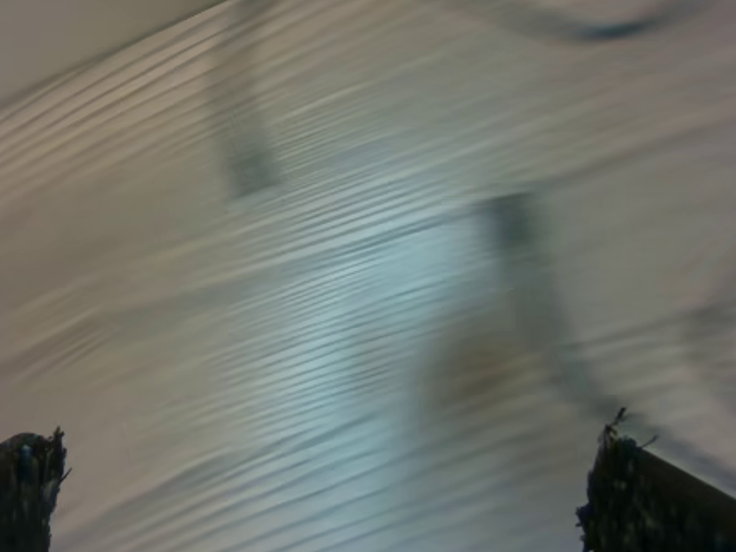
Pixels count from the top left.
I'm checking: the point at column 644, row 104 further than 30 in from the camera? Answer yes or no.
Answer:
No
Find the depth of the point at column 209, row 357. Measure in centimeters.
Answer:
30.6 cm.
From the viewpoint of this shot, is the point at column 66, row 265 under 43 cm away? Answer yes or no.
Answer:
Yes
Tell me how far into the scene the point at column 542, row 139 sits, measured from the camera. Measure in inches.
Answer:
Its depth is about 11.4 in.
